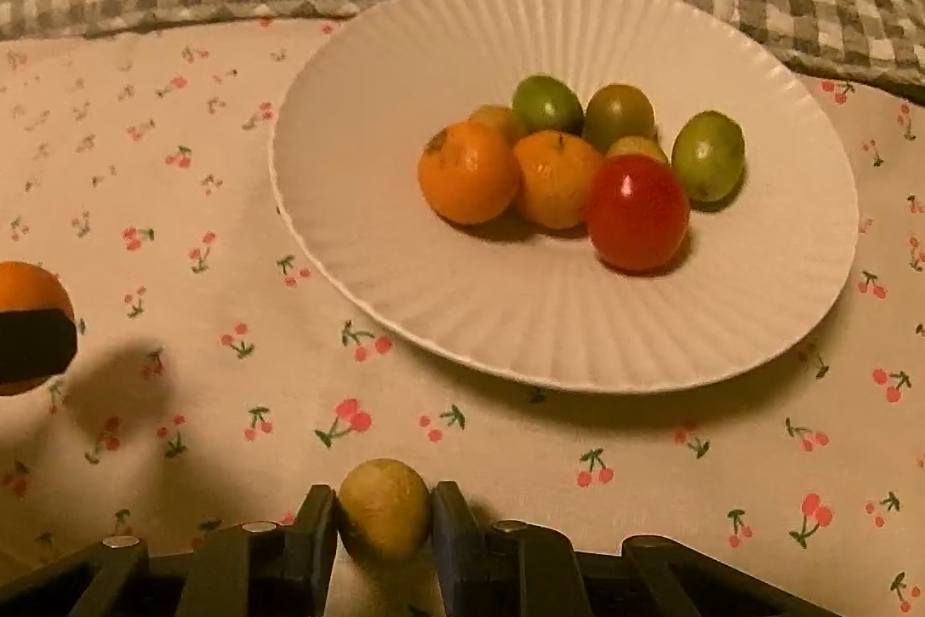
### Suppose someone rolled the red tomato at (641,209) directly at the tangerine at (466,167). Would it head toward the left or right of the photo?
Left.

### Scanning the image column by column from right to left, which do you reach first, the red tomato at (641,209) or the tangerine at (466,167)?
The red tomato.

